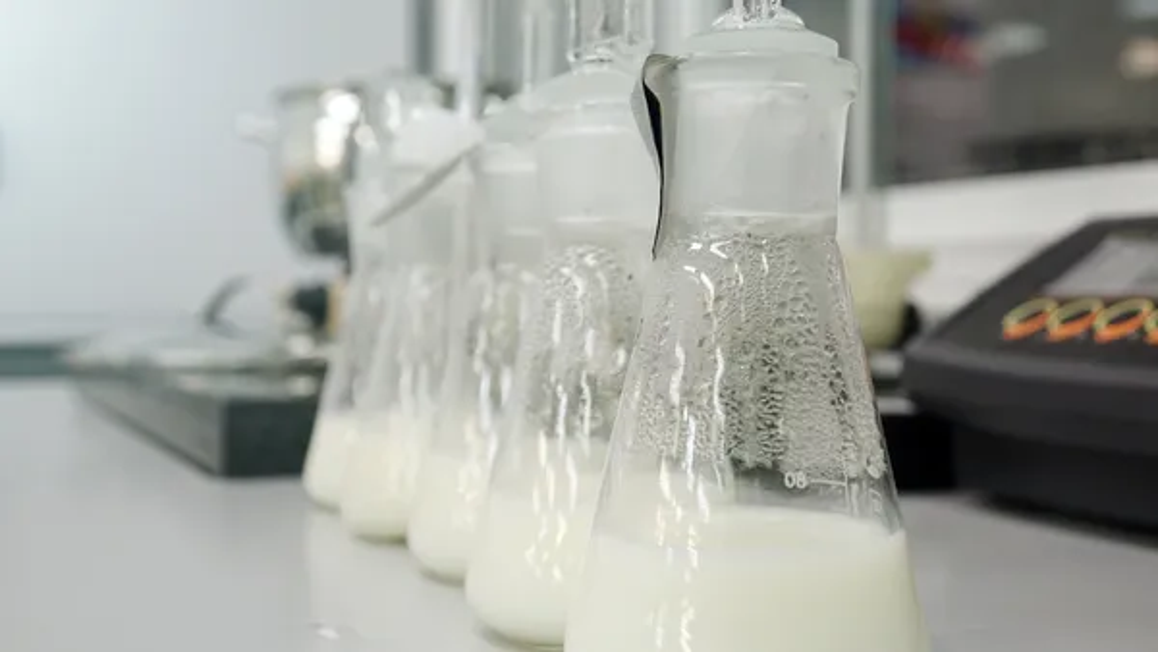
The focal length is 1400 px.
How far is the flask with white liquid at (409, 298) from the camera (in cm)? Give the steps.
Opposite edges: (440, 108), (371, 539)
True size ≈ 20.4 cm
Apparent size = √((440 − 371)² + (539 − 108)²) = 436 px
Distance from the camera = focal length × true size ÷ apparent size = 1400 × 20.4 ÷ 436 = 65.5 cm
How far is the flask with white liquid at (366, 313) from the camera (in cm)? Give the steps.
Opposite edges: (407, 72), (303, 486)
True size ≈ 22.2 cm
Apparent size = √((407 − 303)² + (486 − 72)²) = 427 px
Distance from the camera = focal length × true size ÷ apparent size = 1400 × 22.2 ÷ 427 = 72.8 cm
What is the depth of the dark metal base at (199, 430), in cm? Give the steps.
Opposite edges: (77, 388), (319, 391)
True size ≈ 15.2 cm
Apparent size = √((319 − 77)² + (391 − 388)²) = 242 px
Distance from the camera = focal length × true size ÷ apparent size = 1400 × 15.2 ÷ 242 = 87.9 cm
